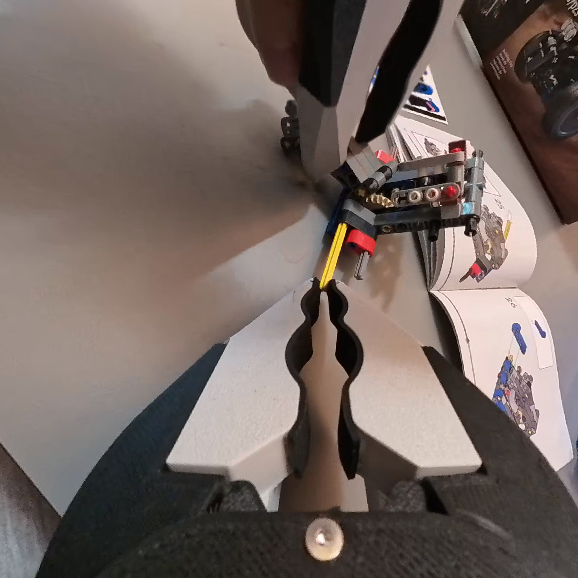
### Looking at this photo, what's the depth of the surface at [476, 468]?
2 in

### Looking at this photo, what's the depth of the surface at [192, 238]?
6 in

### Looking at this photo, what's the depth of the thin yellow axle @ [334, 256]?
6 in

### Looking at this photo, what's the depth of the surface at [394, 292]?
7 in

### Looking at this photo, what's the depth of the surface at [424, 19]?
5 in

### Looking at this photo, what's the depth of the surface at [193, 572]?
2 in

